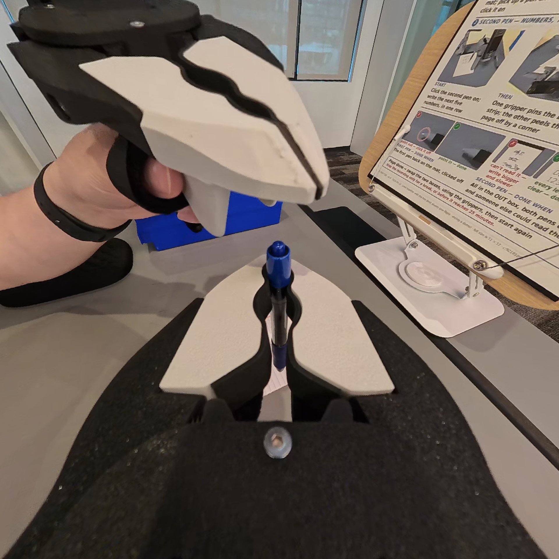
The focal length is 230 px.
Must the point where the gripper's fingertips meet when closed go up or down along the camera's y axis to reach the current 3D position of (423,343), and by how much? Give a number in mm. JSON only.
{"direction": "down", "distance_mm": 103}

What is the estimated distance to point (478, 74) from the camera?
270 millimetres

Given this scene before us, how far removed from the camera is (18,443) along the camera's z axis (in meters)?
0.24

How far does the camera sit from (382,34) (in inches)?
98.69

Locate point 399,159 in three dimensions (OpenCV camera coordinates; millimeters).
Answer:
(179, -178, 349)

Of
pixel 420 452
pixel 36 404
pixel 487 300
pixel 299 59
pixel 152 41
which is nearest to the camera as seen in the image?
pixel 420 452

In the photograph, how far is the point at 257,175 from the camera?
70 mm

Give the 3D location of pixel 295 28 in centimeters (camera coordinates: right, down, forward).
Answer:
(15.6, -247.1, 230.8)

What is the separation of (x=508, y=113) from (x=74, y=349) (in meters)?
0.58

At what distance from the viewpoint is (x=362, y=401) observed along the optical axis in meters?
0.06

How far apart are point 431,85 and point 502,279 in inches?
10.67

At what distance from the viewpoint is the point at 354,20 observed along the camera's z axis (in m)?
2.46

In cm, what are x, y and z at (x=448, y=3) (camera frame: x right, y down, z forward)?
(199.7, -327.3, 277.7)

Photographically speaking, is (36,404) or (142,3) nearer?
(142,3)

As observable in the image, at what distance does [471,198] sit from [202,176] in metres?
0.32

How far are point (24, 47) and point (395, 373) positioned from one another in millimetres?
170

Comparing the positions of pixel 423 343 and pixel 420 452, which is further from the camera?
pixel 423 343

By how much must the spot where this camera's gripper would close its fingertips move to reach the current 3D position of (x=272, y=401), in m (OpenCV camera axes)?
(-0.008, 0.153, 0.132)

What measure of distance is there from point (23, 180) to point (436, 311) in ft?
9.88

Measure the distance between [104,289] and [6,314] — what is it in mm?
125

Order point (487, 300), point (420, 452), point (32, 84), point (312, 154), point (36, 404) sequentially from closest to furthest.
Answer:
point (420, 452), point (312, 154), point (36, 404), point (487, 300), point (32, 84)

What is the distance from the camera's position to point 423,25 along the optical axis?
96.52 inches

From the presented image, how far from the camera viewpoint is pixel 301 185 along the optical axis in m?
0.07

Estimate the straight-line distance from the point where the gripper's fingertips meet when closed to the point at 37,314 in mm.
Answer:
416

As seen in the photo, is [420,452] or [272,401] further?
[272,401]

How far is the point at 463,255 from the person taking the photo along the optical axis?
0.26 metres

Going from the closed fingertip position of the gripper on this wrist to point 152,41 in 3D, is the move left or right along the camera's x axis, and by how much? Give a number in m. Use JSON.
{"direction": "left", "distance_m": 0.053}
